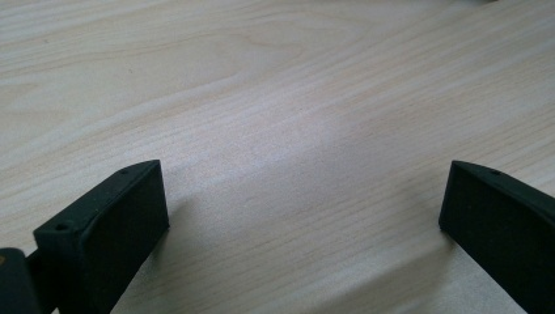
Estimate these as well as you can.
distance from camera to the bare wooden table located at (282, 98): 0.147 metres.
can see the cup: N.
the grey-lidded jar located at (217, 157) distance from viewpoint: Can't see any grey-lidded jar.
